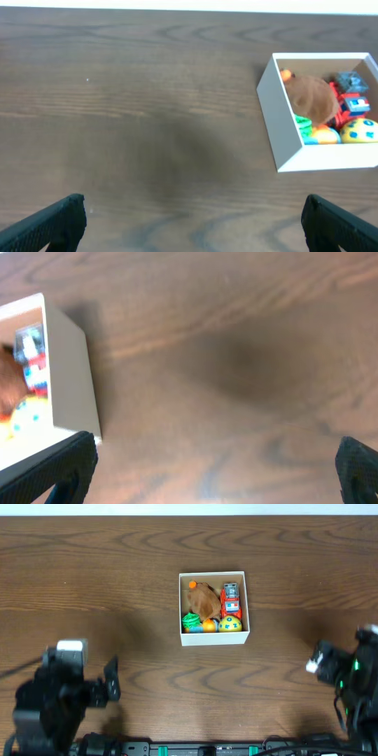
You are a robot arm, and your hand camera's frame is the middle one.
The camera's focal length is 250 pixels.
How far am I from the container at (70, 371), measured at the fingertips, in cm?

Around 29.4 cm.

